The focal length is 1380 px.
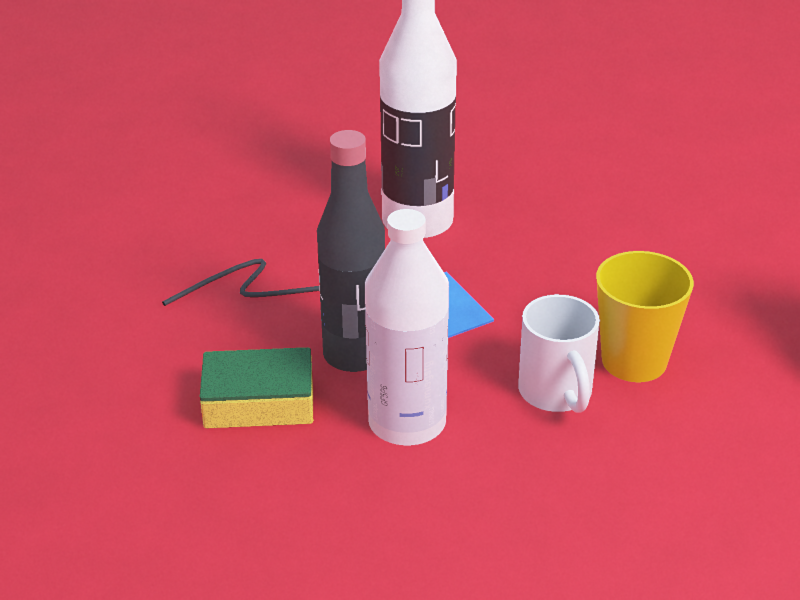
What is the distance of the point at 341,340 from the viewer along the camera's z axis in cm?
125.4

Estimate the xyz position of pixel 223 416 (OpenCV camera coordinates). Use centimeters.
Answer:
(-15.4, 10.2, 120.5)

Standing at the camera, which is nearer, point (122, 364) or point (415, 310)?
point (415, 310)

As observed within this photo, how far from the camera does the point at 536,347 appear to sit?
47.07 inches

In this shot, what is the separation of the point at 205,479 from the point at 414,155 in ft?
1.339

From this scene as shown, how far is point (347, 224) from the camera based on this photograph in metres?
1.183

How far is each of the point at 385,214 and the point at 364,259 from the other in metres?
0.258

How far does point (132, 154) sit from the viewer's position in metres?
1.578

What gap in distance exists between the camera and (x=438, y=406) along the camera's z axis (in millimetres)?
1186

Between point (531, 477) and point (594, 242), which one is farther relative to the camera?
point (594, 242)

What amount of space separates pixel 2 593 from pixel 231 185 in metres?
0.591

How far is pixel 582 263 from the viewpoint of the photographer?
4.613 ft

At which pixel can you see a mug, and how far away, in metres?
(555, 361), 1.194 metres

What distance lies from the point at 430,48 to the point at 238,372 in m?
0.367

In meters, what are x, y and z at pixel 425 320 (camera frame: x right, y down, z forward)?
(0.021, 0.017, 1.116)

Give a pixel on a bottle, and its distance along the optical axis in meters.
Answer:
[347,253], 1.192 meters

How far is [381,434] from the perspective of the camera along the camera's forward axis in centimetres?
120.0

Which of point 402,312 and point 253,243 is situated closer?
point 402,312

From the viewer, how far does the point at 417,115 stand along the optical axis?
135.4 centimetres
